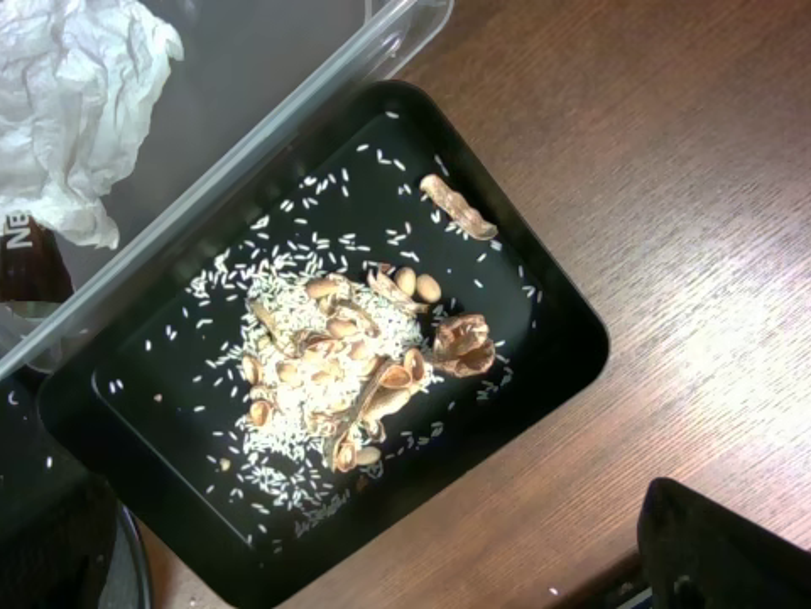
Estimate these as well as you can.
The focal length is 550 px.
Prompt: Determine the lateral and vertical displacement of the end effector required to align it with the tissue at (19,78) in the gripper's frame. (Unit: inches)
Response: 6.2 inches to the left / 2.4 inches up

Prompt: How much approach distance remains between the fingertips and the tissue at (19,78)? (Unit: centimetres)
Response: approx. 18.5 centimetres

